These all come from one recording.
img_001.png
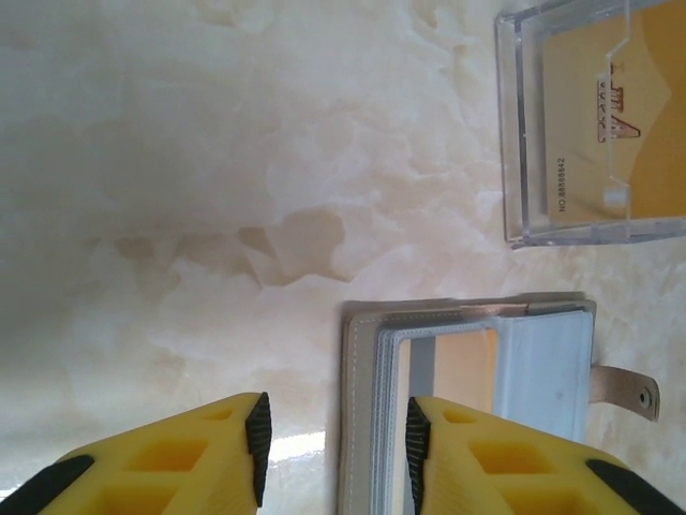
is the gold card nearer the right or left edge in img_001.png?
right
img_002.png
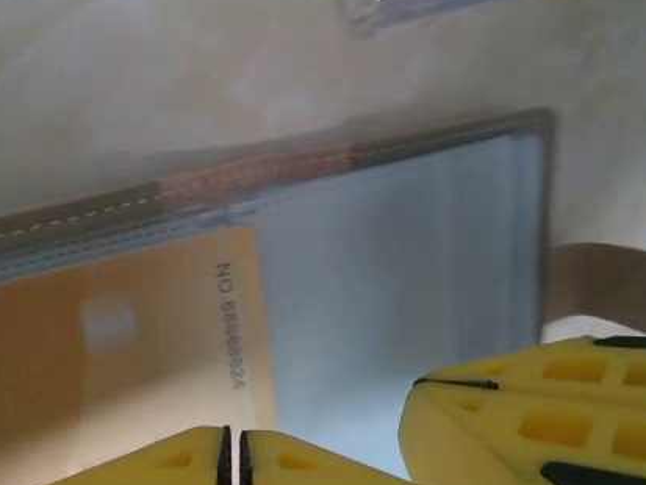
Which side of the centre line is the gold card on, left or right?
left
